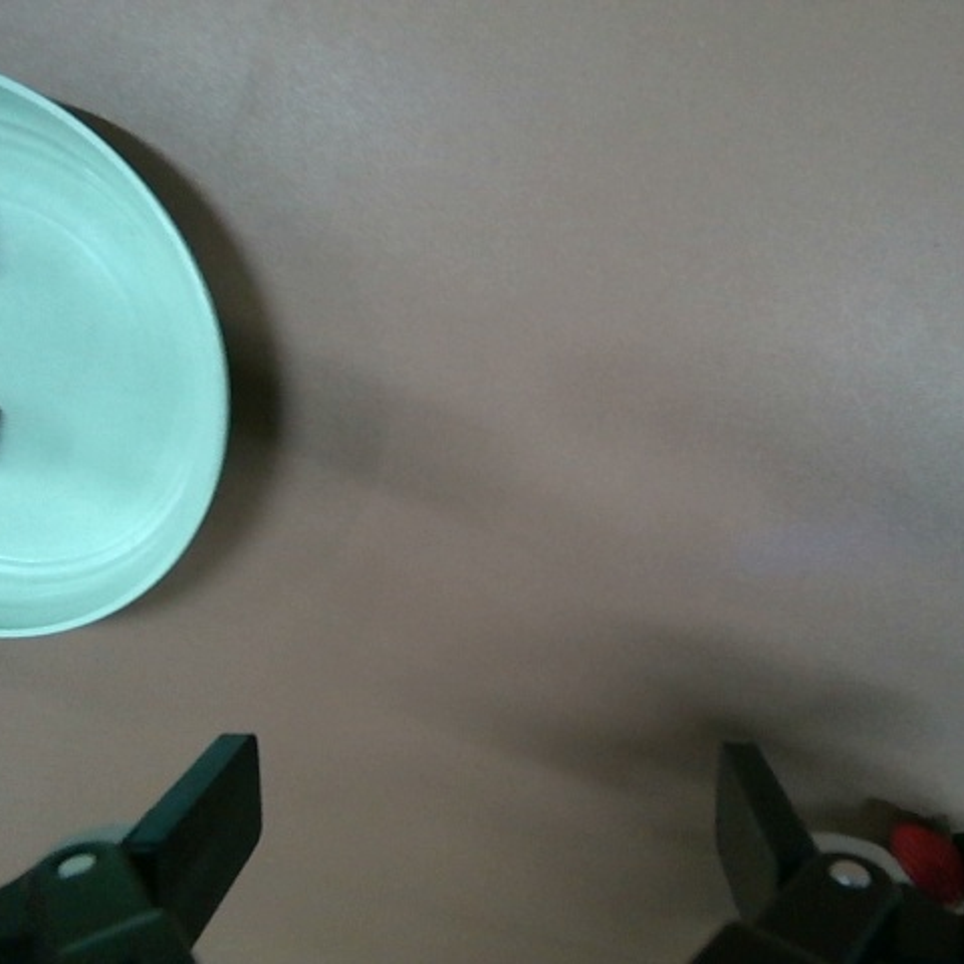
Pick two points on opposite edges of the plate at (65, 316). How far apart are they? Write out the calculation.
Physical size ≈ 18.2 cm
Edge pixels: (59, 107), (59, 629)
Apparent size = 629 − 107 = 522 px
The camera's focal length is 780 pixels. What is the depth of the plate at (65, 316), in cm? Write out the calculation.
Depth = focal length × physical size / apparent size = 780 × 18.2 / 522 = 27.2 cm
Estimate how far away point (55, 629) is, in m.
0.287
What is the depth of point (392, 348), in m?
0.278
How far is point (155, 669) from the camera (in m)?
0.319
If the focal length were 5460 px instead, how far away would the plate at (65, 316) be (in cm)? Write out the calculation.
Depth = focal length × physical size / apparent size = 5460 × 18.2 / 522 = 190.4 cm
